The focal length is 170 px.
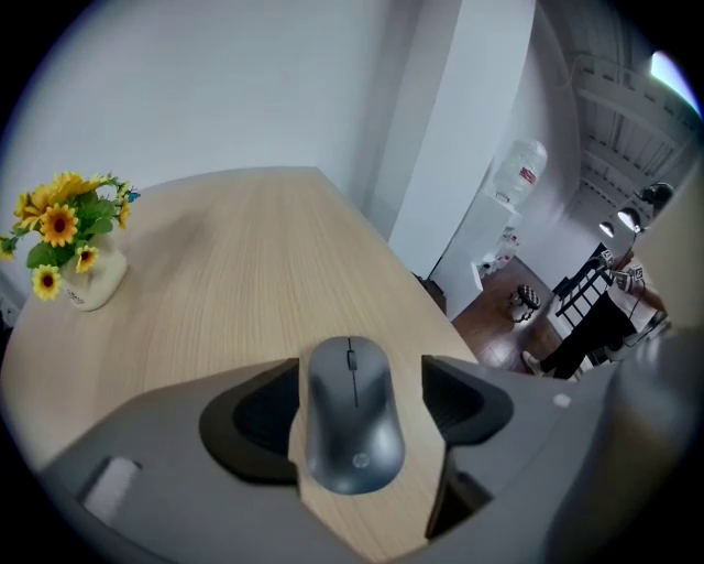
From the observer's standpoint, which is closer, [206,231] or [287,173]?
[206,231]

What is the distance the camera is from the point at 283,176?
45.6 centimetres

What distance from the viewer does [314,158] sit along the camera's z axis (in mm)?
608

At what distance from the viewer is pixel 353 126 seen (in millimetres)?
558

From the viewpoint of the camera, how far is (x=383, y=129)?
599mm

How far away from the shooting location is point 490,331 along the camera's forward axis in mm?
1212

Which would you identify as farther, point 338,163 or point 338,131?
point 338,163

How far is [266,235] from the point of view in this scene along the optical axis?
22.6cm

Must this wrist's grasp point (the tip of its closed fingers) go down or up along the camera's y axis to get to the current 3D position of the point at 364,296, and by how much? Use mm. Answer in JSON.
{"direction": "up", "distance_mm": 35}

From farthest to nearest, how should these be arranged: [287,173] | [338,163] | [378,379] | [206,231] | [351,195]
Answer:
1. [351,195]
2. [338,163]
3. [287,173]
4. [206,231]
5. [378,379]

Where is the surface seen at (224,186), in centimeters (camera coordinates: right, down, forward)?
(-35.5, -25.6, 35.1)

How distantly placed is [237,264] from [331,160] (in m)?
0.693

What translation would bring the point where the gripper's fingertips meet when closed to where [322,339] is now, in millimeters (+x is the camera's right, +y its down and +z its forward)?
(-36, -2, 29)

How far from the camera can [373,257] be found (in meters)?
0.240

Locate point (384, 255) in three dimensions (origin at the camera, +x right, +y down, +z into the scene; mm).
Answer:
(45, -39, 249)

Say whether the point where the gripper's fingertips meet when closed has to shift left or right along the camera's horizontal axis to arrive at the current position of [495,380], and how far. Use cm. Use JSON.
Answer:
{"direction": "right", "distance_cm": 4.8}

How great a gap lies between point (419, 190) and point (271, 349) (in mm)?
759

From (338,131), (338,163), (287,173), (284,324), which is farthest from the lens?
(338,163)

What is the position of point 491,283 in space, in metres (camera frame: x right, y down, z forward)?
(1.742, 0.041, 1.788)

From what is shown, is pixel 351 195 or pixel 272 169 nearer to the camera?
pixel 272 169

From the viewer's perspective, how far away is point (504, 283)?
74.66 inches

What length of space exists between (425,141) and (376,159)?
0.275 meters

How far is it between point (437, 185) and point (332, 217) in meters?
0.613

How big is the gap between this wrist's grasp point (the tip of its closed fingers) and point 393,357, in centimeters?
4.2

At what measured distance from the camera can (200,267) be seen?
16.0cm

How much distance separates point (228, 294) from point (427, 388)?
0.621ft

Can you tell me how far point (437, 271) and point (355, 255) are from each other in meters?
1.333
